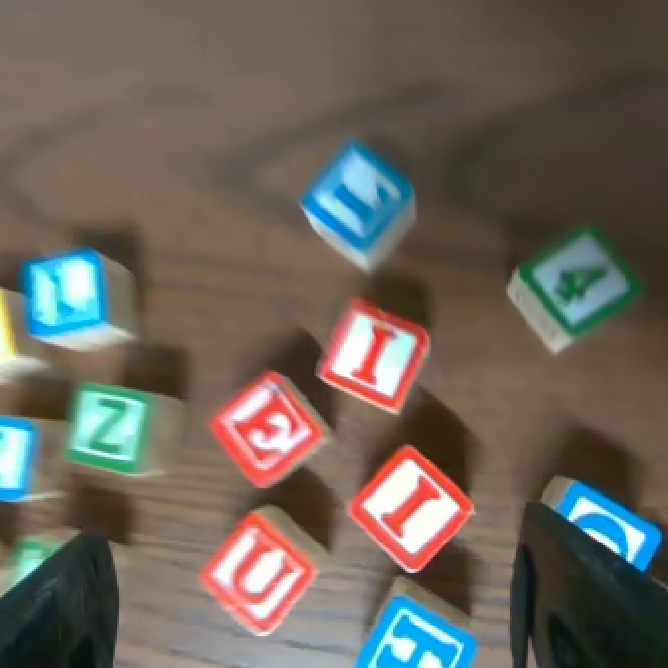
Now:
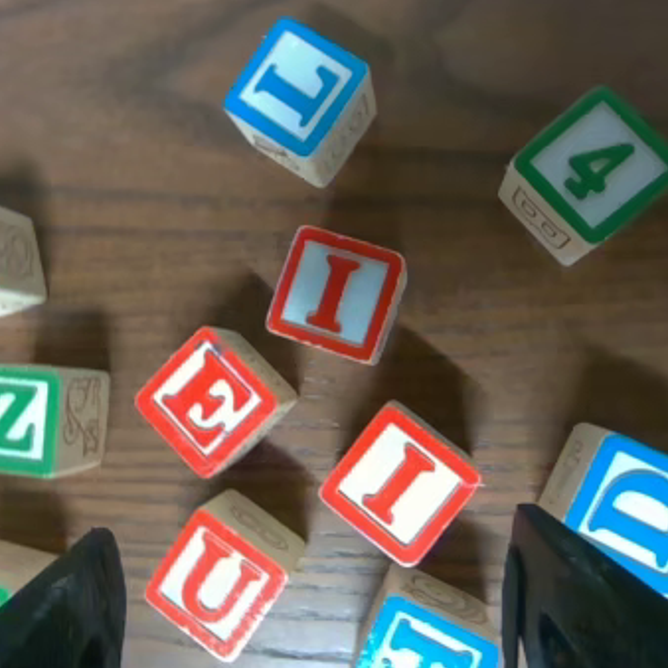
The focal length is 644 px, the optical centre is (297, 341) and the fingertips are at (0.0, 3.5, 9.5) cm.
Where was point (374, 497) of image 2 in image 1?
[390, 515]
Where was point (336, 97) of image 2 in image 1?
[390, 210]
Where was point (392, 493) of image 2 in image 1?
[404, 513]
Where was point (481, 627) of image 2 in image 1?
[466, 626]
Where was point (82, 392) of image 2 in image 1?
[163, 413]
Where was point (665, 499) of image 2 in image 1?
[613, 537]
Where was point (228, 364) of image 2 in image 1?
[285, 401]
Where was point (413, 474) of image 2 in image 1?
[422, 501]
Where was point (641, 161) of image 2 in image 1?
[612, 279]
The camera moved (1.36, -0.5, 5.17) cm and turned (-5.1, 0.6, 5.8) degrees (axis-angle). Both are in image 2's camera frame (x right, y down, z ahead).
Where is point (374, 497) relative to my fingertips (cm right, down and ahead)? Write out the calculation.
Same point in image 1: (390, 515)
Lens distortion: small
With the camera's turn undone = (390, 515) rotated by (5.1, -0.6, -5.8) degrees = (395, 445)
Parallax in y = 445 - 497 = -52 px
Pixels from centre = 445 - 341 = 104 px
Depth = (focal length · move down - pixels from centre · move ahead) / parallax = (644 · (-0.5) - 104 · 5.17) / (-52) = (-322 - 537.68) / (-52) = -859.68 / (-52) = 16.5 cm
Right of the camera = (x - centre x) · depth / focal length = (374 - 297) · 16.5 / 644 = 2.0 cm
Down from the camera = (y - centre y) · depth / focal length = (497 - 341) · 16.5 / 644 = 4.0 cm
Offset = (right, down, depth) - fingertips = (2.0, 4.0, 16.5) - (0.0, 3.5, 9.5) = (2.0, 0.5, 7.0) cm
If I closed now, would that point be between the fingertips? no
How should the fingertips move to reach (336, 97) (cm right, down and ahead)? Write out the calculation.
Same point in image 1: (390, 210)
Lens distortion: small
With the camera's turn undone = (390, 210) rotated by (5.1, -0.6, -5.8) degrees = (368, 141)
Parallax in y = 141 - 97 = 44 px
Pixels from centre = 141 - 341 = -200 px
Depth = (focal length · move down - pixels from centre · move ahead) / parallax = (644 · (-0.5) - (-200) · 5.17) / 44 = (-322 - (-1034)) / 44 = 712 / 44 = 16.2 cm
Right of the camera = (x - centre x) · depth / focal length = (336 - 297) · 16.2 / 644 = 1.0 cm
Down from the camera = (y - centre y) · depth / focal length = (97 - 341) · 16.2 / 644 = -6.1 cm
Offset = (right, down, depth) - fingertips = (1.0, -6.1, 16.2) - (0.0, 3.5, 9.5) = (1.0, -9.6, 6.7) cm
If I closed now, would that point be between the fingertips? no
